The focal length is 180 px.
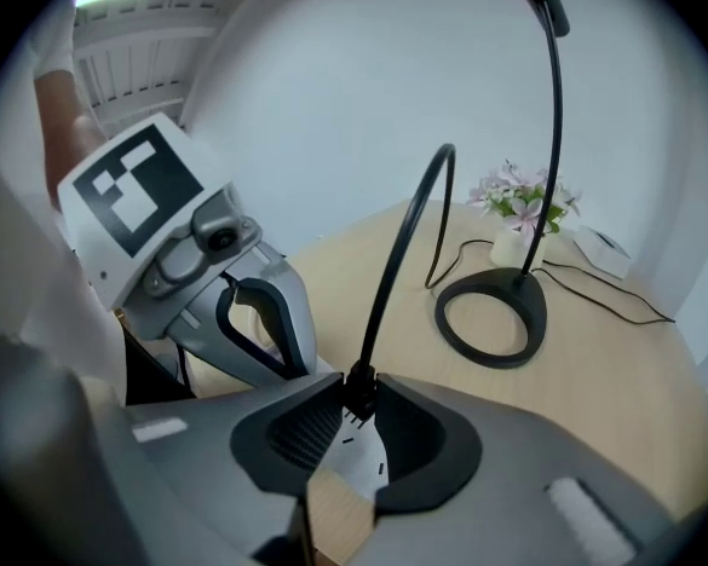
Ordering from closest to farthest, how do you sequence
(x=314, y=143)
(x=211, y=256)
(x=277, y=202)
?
(x=211, y=256), (x=314, y=143), (x=277, y=202)

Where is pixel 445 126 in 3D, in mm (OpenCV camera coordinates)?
(366, -635, 555)

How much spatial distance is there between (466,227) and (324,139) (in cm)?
94.1

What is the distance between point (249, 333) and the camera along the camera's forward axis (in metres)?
0.228

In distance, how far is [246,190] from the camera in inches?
66.17

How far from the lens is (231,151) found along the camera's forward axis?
4.810 ft

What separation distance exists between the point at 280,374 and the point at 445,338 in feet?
0.568

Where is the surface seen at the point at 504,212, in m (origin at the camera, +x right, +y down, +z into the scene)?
(0.249, -0.119, 0.241)

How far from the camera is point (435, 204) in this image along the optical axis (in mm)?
676

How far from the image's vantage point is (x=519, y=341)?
0.165m

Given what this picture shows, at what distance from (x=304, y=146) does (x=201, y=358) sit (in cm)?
131.6

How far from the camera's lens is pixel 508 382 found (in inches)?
5.29

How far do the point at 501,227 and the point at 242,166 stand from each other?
2.131 meters

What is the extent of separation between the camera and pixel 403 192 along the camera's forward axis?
0.832 meters

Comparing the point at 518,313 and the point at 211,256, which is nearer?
the point at 211,256

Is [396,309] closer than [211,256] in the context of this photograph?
No

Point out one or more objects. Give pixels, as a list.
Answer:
- limp cord (393,270)

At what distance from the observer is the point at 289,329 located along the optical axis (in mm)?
124
